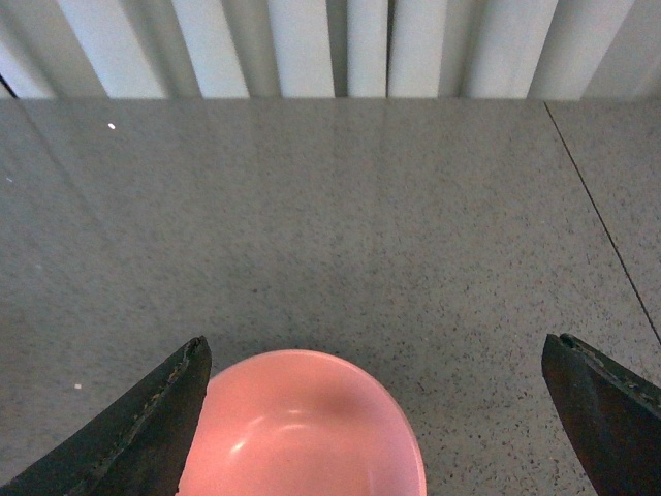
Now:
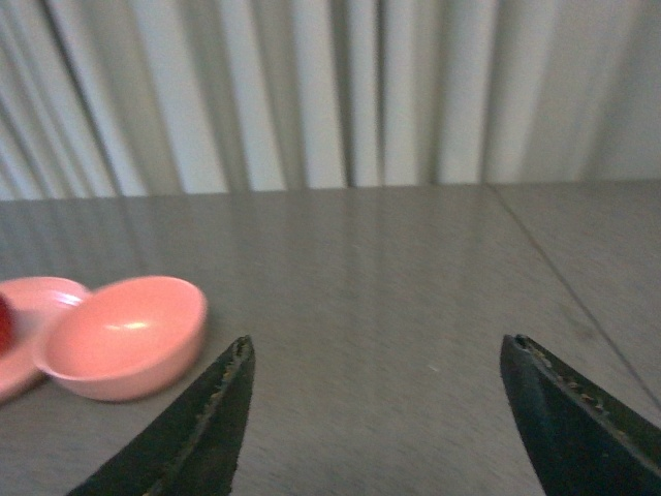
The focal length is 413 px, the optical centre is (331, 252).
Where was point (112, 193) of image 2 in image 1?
[4, 94]
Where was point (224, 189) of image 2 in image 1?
[160, 94]
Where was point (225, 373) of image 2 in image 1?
on the gripper
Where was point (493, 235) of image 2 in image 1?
[541, 204]
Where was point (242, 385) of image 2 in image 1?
on the gripper
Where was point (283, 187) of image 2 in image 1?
[244, 94]
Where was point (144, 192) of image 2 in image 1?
[47, 96]
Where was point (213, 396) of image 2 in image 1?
on the gripper
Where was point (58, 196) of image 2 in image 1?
out of view
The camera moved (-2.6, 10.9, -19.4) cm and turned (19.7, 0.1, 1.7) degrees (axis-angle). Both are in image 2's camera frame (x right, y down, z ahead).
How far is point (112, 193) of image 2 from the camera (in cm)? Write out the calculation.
In image 1: (4, 94)
Lens distortion: small
With the camera's turn undone = (4, 94) rotated by (-19.7, -0.1, -1.7) degrees = (21, 252)
Disparity in x = 21 − 112 = -91 px
Pixels from centre = 21 − 331 = -310 px
Depth = (focal length × move right − pixels from centre × move ahead) ÷ disparity = (413 × (-2.6) − (-310) × (-19.4)) ÷ (-91) = (-1073.8 − 6014) ÷ (-91) = -7087.8 ÷ (-91) = 77.9 cm
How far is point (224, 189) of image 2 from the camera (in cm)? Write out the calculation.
In image 1: (160, 94)
Lens distortion: small
With the camera's turn undone = (160, 94) rotated by (-19.7, -0.1, -1.7) degrees = (168, 248)
Disparity in y = 248 − 189 = 59 px
Pixels from centre = 248 − 252 = -4 px
Depth = (focal length × move down − pixels from centre × move ahead) ÷ disparity = (413 × 10.9 − (-4) × (-19.4)) ÷ 59 = (4501.7 − 77.6) ÷ 59 = 4424.1 ÷ 59 = 75.0 cm
